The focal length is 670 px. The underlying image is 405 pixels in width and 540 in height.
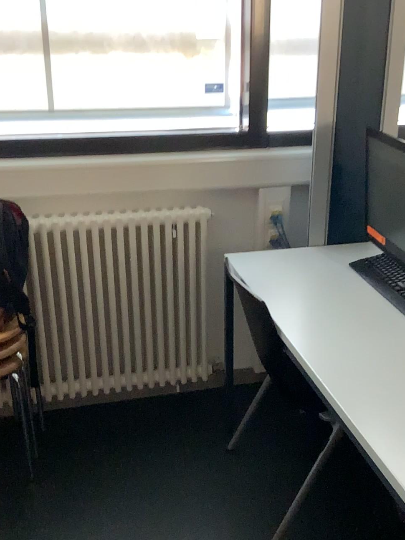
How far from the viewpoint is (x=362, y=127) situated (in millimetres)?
2381

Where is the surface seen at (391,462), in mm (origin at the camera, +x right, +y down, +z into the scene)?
(367, 375, 1288)

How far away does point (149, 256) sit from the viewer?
2.61 meters

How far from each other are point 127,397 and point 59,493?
1.94 ft

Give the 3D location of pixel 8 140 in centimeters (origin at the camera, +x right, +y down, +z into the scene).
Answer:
(-72, -48, 252)

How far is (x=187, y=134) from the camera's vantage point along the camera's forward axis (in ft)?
8.90

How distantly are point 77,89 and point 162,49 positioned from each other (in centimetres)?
36

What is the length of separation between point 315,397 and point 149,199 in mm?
1241

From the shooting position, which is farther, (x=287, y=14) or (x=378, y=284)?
(x=287, y=14)

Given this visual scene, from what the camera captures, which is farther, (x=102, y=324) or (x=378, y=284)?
(x=102, y=324)

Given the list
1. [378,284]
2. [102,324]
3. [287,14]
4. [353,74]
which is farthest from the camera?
[287,14]

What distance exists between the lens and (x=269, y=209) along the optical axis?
2.66 meters

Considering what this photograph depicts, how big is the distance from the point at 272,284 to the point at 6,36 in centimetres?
134

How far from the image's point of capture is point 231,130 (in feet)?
9.11

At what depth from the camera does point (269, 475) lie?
239 centimetres

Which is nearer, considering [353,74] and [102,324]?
[353,74]

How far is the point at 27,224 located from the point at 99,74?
0.66 meters

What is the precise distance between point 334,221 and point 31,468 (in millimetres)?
1425

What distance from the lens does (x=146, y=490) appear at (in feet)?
7.60

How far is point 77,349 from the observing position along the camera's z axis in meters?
2.67

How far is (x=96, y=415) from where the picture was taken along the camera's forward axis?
274cm

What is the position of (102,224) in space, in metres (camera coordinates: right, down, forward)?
(-0.37, -0.17, 2.50)

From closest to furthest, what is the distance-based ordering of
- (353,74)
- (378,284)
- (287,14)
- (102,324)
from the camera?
(378,284)
(353,74)
(102,324)
(287,14)
